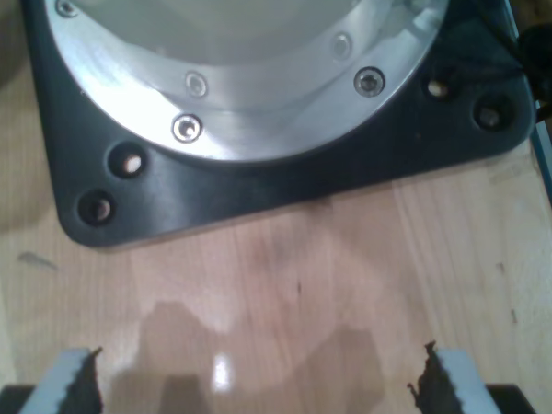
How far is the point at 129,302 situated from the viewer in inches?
6.79

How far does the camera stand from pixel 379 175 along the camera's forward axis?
0.165 metres

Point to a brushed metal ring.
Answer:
(283, 112)

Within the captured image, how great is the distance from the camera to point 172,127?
162mm

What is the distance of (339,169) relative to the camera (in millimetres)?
166

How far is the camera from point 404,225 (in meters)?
0.167

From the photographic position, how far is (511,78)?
16.4cm

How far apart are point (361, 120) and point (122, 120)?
2.70 inches

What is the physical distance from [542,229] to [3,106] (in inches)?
6.75

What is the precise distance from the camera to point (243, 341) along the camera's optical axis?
0.168m

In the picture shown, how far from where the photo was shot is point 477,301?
0.163 meters

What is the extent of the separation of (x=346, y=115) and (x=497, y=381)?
8.6 centimetres

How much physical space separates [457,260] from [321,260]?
0.130ft

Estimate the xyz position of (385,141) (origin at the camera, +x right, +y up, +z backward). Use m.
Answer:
(0.032, 0.019, -0.166)

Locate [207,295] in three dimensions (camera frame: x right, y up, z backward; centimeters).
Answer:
(-2.1, -2.7, -17.1)
